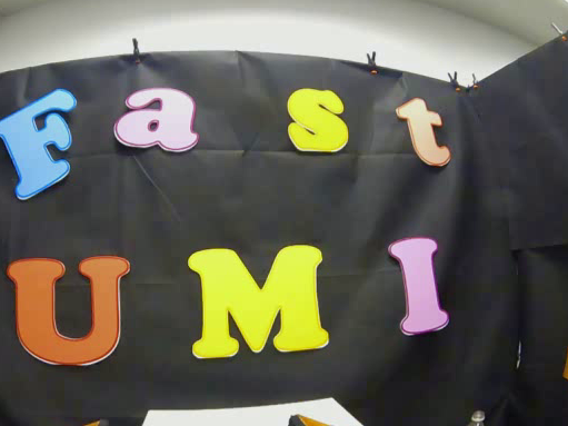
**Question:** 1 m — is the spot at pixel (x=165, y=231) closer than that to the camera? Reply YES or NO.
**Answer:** YES

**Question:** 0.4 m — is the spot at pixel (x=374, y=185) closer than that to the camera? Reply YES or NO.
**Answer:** NO

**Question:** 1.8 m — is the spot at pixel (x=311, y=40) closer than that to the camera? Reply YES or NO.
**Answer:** YES

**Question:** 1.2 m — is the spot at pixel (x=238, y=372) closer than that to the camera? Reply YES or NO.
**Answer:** YES

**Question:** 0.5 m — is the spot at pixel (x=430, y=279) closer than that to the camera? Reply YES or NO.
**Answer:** NO

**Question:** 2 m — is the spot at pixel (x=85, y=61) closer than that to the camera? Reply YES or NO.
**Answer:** YES

